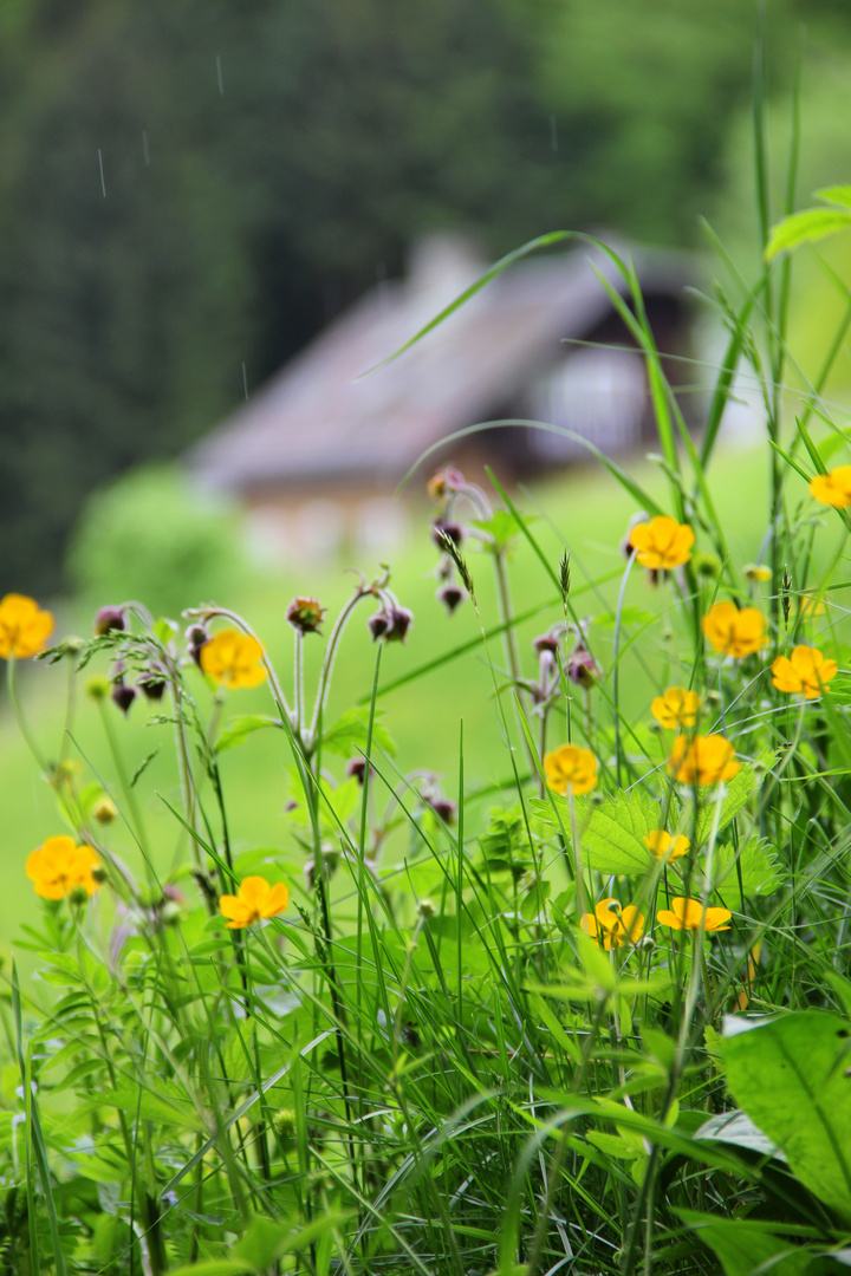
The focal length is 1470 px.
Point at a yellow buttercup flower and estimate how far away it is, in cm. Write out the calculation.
Pixel: (63, 867)
Edges: (26, 870), (98, 867)
Span in the image = √((98 − 26)² + (870 − 867)²) = 72 px
True span ≈ 2.5 cm
Distance = focal length × true span ÷ span in the image = 1470 × 2.5 ÷ 72 = 51.0 cm
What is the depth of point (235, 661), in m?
0.48
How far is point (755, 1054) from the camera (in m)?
0.40
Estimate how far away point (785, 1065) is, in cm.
40.2
